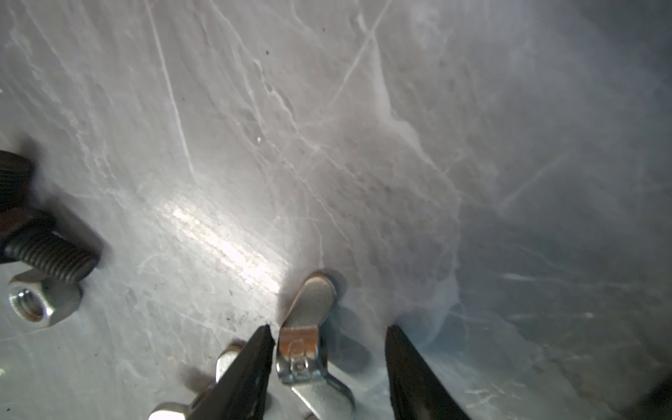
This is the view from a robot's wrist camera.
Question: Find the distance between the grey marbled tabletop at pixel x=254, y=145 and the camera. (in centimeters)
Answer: 8.8 centimeters

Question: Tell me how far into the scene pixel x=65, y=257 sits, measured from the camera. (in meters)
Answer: 0.100 meters

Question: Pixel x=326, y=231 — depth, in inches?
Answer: 3.6 inches

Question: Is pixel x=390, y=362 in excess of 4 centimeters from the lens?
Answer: yep

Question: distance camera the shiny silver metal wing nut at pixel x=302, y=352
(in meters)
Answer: 0.088 meters

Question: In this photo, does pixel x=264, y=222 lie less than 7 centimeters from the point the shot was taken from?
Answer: nope

